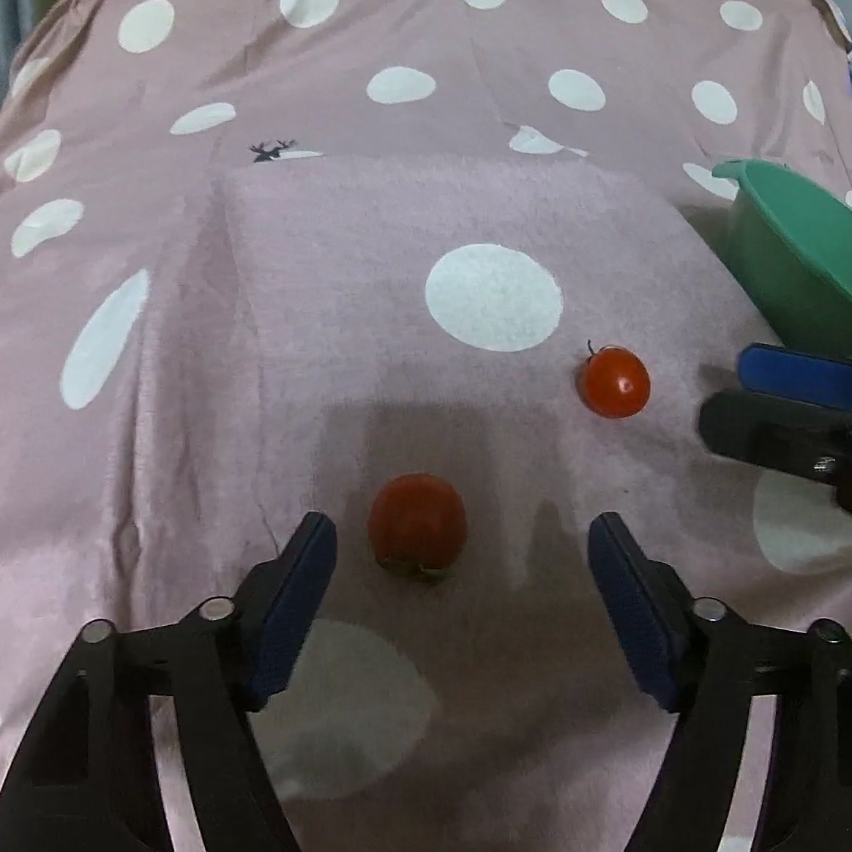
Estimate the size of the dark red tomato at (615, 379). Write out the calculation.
Real size ≈ 2.9 cm
Opposite edges: (615, 346), (615, 418)
Size in the image = 418 − 346 = 72 px
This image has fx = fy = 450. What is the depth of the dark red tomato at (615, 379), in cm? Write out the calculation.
Distance from the camera = focal length × real size ÷ size in the image = 450 × 2.9 ÷ 72 = 18.1 cm
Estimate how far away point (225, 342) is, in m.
0.167
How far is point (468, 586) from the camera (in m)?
0.135
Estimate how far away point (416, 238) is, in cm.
22.4
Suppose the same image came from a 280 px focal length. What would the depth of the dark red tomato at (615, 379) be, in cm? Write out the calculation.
Distance from the camera = focal length × real size ÷ size in the image = 280 × 2.9 ÷ 72 = 11.3 cm
